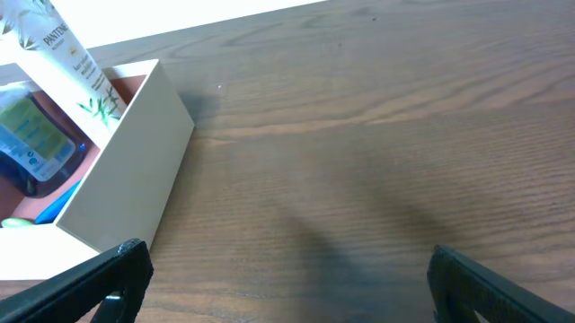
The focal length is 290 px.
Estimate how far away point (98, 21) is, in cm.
56.4
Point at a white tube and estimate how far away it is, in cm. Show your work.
Position in the image: (57, 62)
Endpoints: (39, 85), (81, 45)
Apparent size = √((81 − 39)² + (85 − 45)²) = 58 px
Physical size ≈ 4.9 cm
Distance from the camera = focal length × physical size / apparent size = 290 × 4.9 / 58 = 24.5 cm
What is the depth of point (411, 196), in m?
0.243
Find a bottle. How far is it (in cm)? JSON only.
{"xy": [42, 153], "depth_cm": 31.0}
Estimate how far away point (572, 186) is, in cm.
22.3
